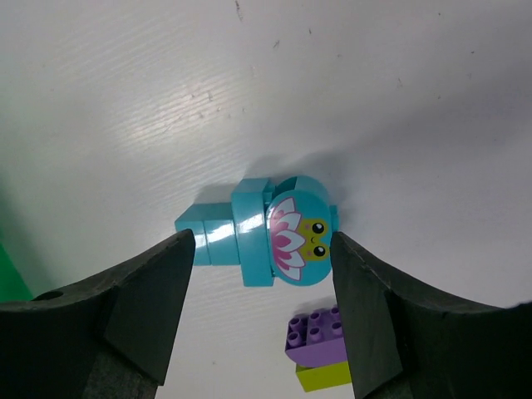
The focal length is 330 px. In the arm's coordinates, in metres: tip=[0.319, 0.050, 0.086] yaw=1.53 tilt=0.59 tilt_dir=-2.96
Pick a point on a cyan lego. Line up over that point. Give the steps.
Cyan lego: pixel (274, 229)
Where the gripper would land: (275, 207)
Gap right in the picture ~ 0.000 m
Gap up in the picture ~ -0.013 m
Picture right, in the arm's axes = (cos(yaw), sin(yaw)) = (cos(1.53), sin(1.53)) = (0.041, 0.999)
Picture up, in the arm's axes = (-sin(yaw), cos(yaw)) = (-0.999, 0.041)
Move = gap right * picture right + gap up * picture up = 0.000 * (0.041, 0.999) + (-0.013) * (-0.999, 0.041) = (0.013, -0.001) m
Goal = tip + move = (0.319, 0.050) + (0.013, -0.001) = (0.332, 0.049) m
Length of the move = sqrt(0.013**2 + (-0.001)**2) = 0.013 m
Already lined up (within 0.02 m)? 0.013 < 0.02, so yes
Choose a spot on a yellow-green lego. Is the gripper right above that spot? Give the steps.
Yellow-green lego: pixel (335, 374)
Where the gripper would land: (275, 207)
Gap right in the picture ~ 0.041 m
Gap up in the picture ~ -0.120 m
Picture right, in the arm's axes = (cos(yaw), sin(yaw)) = (cos(1.53), sin(1.53)) = (0.041, 0.999)
Picture up, in the arm's axes = (-sin(yaw), cos(yaw)) = (-0.999, 0.041)
Move = gap right * picture right + gap up * picture up = 0.041 * (0.041, 0.999) + (-0.120) * (-0.999, 0.041) = (0.122, 0.036) m
Goal = tip + move = (0.319, 0.050) + (0.122, 0.036) = (0.441, 0.086) m
Length of the move = sqrt(0.122**2 + 0.036**2) = 0.127 m
Lined up (within 0.02 m)? 0.127 >= 0.02, so no
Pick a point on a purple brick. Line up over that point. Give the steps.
Purple brick: pixel (314, 344)
Where the gripper would land: (275, 207)
Gap right in the picture ~ 0.026 m
Gap up in the picture ~ -0.095 m
Picture right, in the arm's axes = (cos(yaw), sin(yaw)) = (cos(1.53), sin(1.53)) = (0.041, 0.999)
Picture up, in the arm's axes = (-sin(yaw), cos(yaw)) = (-0.999, 0.041)
Move = gap right * picture right + gap up * picture up = 0.026 * (0.041, 0.999) + (-0.095) * (-0.999, 0.041) = (0.096, 0.022) m
Goal = tip + move = (0.319, 0.050) + (0.096, 0.022) = (0.415, 0.072) m
Length of the move = sqrt(0.096**2 + 0.022**2) = 0.098 m
Already lined up (within 0.02 m)? 0.098 >= 0.02, so no
